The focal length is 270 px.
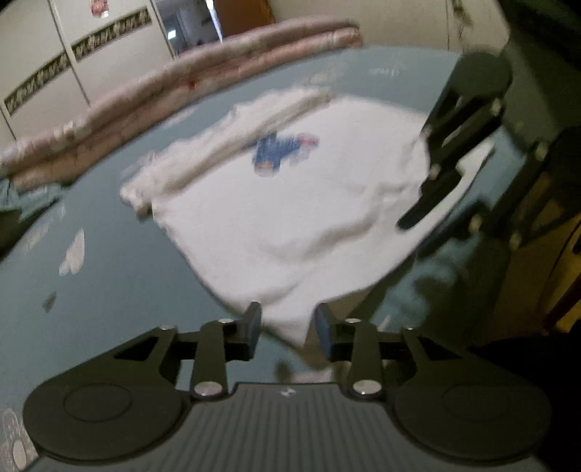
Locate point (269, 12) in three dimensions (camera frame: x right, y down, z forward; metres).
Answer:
(-0.175, -2.296, 1.933)

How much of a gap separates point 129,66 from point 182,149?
2102mm

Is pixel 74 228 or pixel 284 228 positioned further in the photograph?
pixel 74 228

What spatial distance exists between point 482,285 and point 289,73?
92.2 centimetres

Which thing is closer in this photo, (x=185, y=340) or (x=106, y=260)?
(x=185, y=340)

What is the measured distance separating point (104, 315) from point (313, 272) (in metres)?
0.24

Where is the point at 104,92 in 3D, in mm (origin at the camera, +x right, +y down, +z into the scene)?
(-1555, -1299, 1640)

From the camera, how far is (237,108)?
0.56 m

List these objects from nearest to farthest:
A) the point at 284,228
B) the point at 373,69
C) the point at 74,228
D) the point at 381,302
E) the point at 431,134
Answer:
1. the point at 431,134
2. the point at 381,302
3. the point at 284,228
4. the point at 74,228
5. the point at 373,69

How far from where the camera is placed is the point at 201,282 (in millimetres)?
246

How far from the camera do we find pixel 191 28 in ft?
11.02

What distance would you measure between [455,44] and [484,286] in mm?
1757

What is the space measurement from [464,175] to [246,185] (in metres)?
0.27

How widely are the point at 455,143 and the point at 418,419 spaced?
5.92 inches

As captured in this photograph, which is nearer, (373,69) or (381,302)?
(381,302)

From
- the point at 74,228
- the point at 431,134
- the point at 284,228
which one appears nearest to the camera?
the point at 431,134

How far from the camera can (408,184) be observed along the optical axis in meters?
0.27

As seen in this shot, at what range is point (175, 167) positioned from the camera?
1.356 ft

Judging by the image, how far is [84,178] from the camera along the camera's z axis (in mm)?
693

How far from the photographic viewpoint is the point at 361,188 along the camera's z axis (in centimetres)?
28.0

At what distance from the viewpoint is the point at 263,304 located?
20.8 cm

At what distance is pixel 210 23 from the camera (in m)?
3.45

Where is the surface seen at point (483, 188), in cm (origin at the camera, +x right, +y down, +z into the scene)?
(21.7, -6.4, 23.9)
